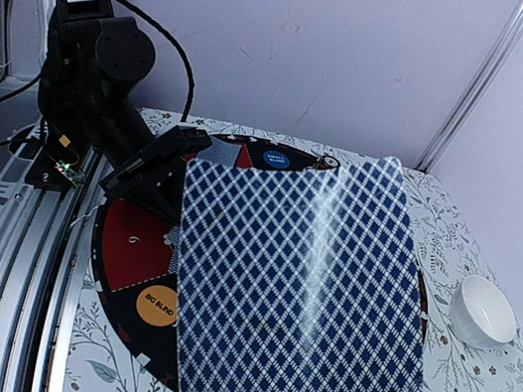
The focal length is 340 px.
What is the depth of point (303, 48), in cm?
59.5
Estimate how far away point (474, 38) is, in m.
0.593
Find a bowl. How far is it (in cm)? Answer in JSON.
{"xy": [498, 326], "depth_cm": 43.8}
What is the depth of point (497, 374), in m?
0.426
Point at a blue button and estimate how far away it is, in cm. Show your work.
Pixel: (277, 160)
Edge pixels: (263, 155), (289, 164)
Size in pixels = sqrt((289 - 263)^2 + (164 - 155)^2) = 28 px
Actual size ≈ 4.8 cm
Distance = focal length * actual size / size in pixels = 340 * 4.8 / 28 = 58.3 cm
